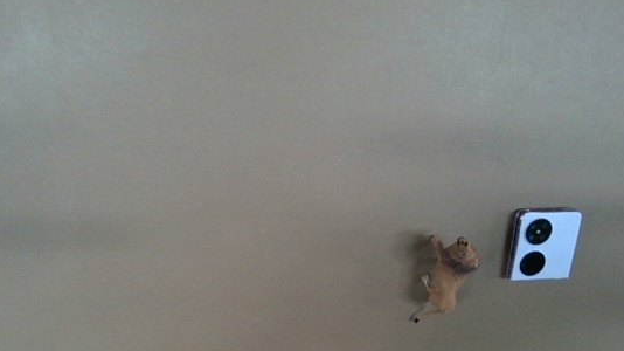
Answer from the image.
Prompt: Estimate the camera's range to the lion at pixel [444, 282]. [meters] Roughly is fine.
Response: Roughly 0.49 meters from the viewpoint.

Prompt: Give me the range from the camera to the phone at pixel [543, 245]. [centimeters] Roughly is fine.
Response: About 51 centimeters.

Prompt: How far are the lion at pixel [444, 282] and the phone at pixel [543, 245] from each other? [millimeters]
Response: The distance is about 133 millimeters.

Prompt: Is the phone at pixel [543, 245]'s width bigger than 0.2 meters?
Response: No.

